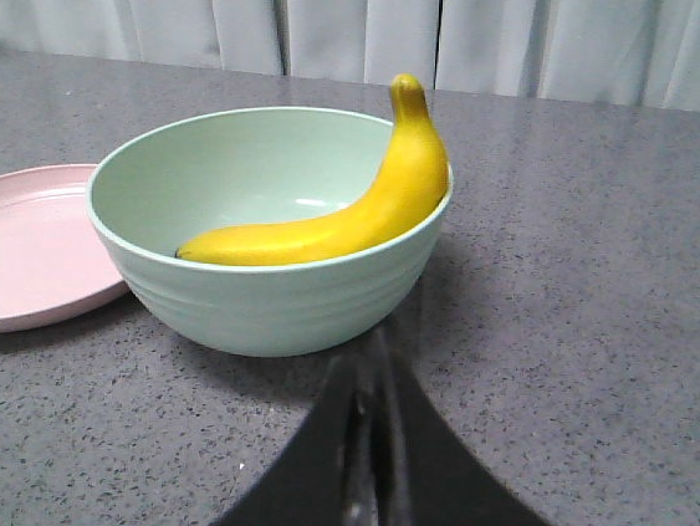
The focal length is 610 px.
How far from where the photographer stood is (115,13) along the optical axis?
2.631 feet

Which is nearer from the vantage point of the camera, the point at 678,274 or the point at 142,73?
the point at 678,274

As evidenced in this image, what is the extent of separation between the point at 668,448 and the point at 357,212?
19.4 centimetres

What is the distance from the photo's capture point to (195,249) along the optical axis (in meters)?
0.375

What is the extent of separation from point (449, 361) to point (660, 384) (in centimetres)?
11.5

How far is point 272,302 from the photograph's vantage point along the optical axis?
10.82 inches

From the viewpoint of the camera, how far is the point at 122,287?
0.379m

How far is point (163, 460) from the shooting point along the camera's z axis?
0.299 m

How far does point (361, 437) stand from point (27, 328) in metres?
0.327

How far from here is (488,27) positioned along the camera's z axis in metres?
0.698

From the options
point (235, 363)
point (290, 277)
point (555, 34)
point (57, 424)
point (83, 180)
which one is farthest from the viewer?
point (555, 34)

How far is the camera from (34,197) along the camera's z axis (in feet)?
1.618

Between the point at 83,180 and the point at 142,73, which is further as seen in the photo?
the point at 142,73

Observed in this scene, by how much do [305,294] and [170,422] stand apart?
107 mm

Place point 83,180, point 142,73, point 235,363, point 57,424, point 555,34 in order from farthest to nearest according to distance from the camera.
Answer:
point 142,73
point 555,34
point 83,180
point 235,363
point 57,424

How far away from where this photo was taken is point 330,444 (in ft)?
0.272

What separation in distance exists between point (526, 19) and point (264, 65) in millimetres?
330

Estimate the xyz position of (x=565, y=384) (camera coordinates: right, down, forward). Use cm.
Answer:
(11.8, 6.7, 33.9)

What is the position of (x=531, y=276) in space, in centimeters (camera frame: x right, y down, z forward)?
(12.6, 0.9, 42.4)

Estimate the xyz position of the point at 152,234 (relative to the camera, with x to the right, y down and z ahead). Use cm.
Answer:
(-12.1, -1.8, 37.8)

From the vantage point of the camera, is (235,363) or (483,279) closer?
(235,363)

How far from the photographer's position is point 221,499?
28.2 centimetres

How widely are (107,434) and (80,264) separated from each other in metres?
0.157
